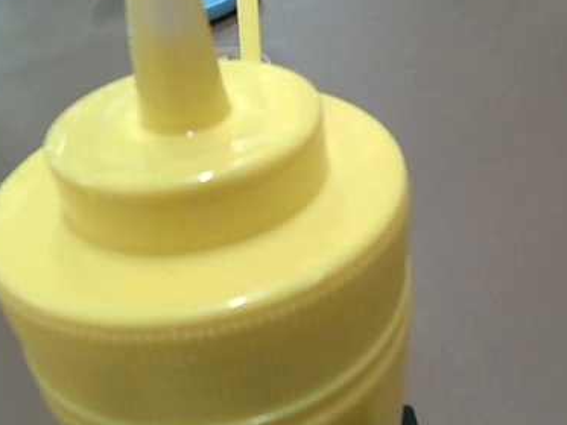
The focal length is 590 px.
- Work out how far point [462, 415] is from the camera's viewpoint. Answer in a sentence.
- Point [462, 415] lies at roughly 263 millimeters from the camera.
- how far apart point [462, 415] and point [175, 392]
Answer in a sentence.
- In the real scene, point [462, 415] and point [175, 392] are separated by 227 millimeters, point to point.
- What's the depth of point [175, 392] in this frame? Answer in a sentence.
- Judging by eye, point [175, 392] is 70 millimeters from the camera.
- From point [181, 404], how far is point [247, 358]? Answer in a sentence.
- Taking depth into account, point [181, 404] and point [247, 358] are 11 millimeters apart.
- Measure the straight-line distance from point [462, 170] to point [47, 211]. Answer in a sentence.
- The direct distance between point [462, 170] and point [47, 211] works out to 368 millimeters.
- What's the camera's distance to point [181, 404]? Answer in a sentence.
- The picture puts point [181, 404] at a depth of 71 millimeters.
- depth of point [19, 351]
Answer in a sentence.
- In camera coordinates, point [19, 351] has a depth of 388 millimeters.
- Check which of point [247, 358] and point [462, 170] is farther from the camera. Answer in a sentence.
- In terms of distance to the camera, between point [247, 358] and point [462, 170] the larger belongs to point [462, 170].
